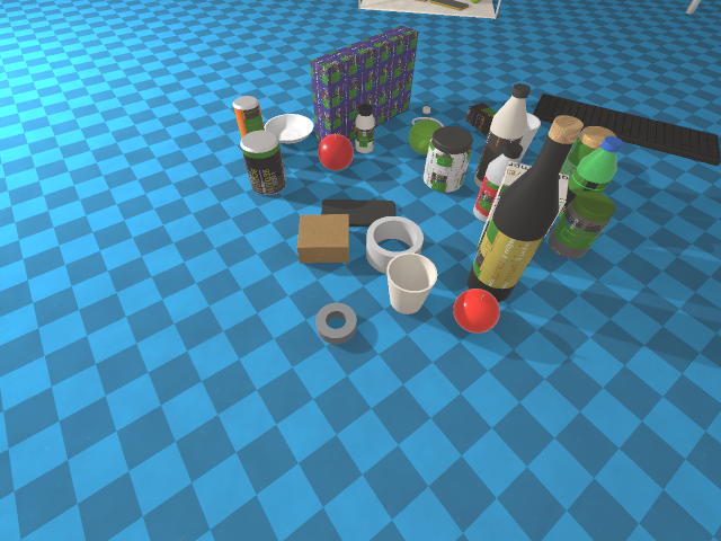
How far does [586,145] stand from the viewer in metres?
0.693

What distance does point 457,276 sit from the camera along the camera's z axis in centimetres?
64.9

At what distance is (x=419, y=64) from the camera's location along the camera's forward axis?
3.887 feet

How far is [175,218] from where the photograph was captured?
0.729 metres

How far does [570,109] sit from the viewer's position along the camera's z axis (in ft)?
3.256

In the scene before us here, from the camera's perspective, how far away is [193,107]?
3.263ft

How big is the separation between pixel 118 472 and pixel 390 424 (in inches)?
13.46

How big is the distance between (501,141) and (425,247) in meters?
0.256

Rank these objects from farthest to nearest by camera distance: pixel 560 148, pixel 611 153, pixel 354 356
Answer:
pixel 611 153 → pixel 354 356 → pixel 560 148

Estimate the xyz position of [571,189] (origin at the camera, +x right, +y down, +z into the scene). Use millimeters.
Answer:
(404, -154, 702)

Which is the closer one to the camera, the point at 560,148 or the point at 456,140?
the point at 560,148

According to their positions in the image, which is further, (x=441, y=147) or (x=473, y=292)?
(x=441, y=147)

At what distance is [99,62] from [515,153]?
1.291m

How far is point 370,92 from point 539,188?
1.808 ft

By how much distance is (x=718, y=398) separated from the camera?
1.709 feet

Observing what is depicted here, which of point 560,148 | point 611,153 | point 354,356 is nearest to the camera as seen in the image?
point 560,148

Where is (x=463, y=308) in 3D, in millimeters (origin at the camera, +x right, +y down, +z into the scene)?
(153, 56, 546)

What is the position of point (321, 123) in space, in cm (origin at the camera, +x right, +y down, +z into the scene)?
(-8.9, -33.7, 84.1)

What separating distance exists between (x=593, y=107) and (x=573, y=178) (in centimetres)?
46.5

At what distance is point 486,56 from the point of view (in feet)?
4.040

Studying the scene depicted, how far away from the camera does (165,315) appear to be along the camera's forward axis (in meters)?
0.591

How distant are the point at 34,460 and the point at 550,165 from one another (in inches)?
28.57
